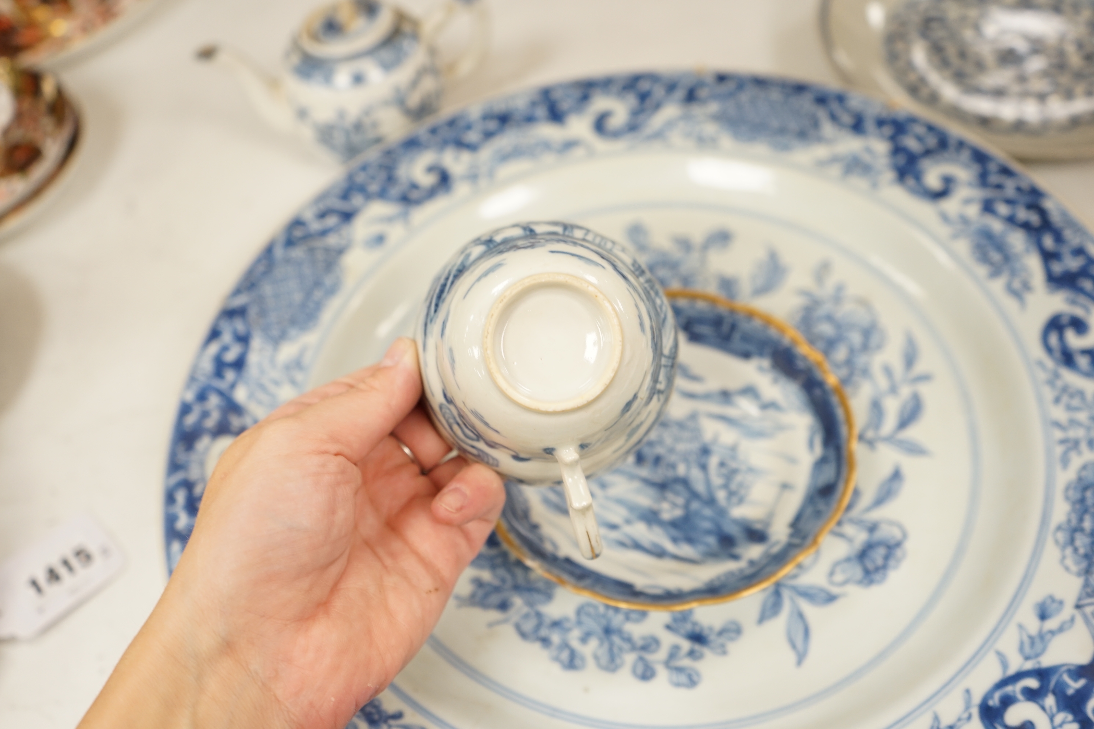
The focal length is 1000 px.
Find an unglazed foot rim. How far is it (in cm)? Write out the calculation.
Pixel: (496, 354)
Edge pixels: (483, 331), (621, 350)
Span in the image = √((621 - 483)² + (350 - 331)²) = 139 px
Actual span ≈ 4.0 cm
Depth = focal length · actual span / span in the image = 1000 · 4.0 / 139 = 28.8 cm
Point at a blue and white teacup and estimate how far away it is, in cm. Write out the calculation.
Pixel: (546, 357)
Edge pixels: (513, 226), (598, 554)
Span in the image = √((598 - 513)² + (554 - 226)²) = 339 px
Actual span ≈ 9.9 cm
Depth = focal length · actual span / span in the image = 1000 · 9.9 / 339 = 29.2 cm
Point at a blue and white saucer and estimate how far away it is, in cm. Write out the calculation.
Pixel: (708, 473)
Edge pixels: (576, 591), (826, 365)
Span in the image = √((826 - 576)² + (591 - 365)²) = 337 px
Actual span ≈ 12.3 cm
Depth = focal length · actual span / span in the image = 1000 · 12.3 / 337 = 36.5 cm
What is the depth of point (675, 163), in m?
0.441
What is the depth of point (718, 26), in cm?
51.2
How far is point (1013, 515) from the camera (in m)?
0.343
